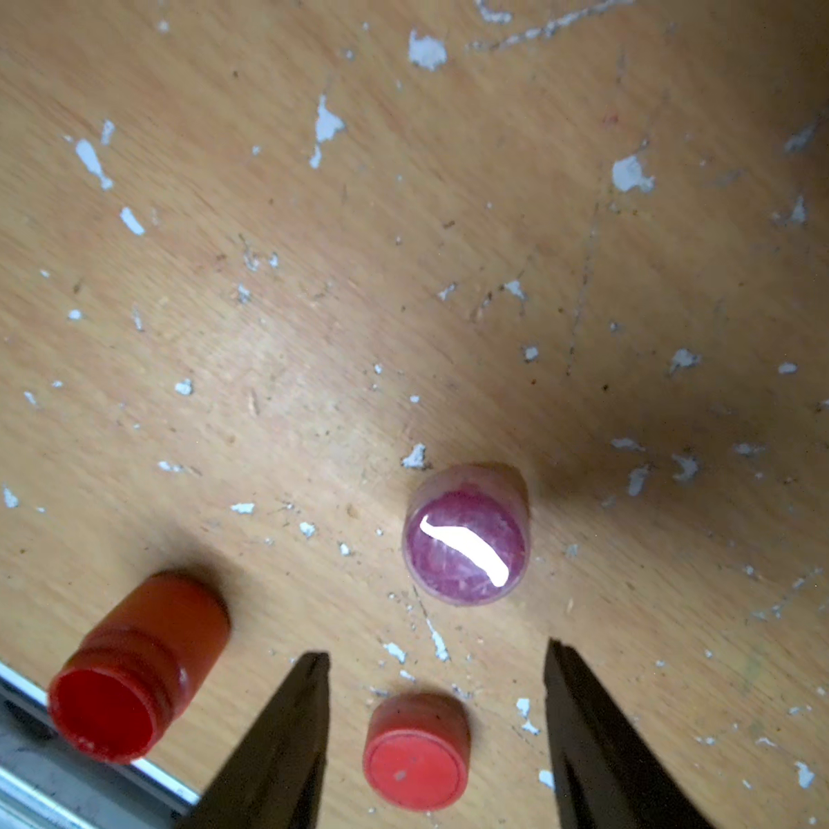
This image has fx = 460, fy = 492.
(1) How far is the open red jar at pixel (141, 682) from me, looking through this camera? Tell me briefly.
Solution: About 11.8 centimeters from the camera.
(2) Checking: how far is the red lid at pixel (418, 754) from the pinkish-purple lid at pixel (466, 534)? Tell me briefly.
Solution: approx 7.6 centimeters
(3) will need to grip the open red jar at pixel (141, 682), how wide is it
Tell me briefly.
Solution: Close to 3.1 centimeters.
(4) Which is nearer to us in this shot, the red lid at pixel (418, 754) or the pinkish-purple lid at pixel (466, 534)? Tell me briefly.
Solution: The pinkish-purple lid.
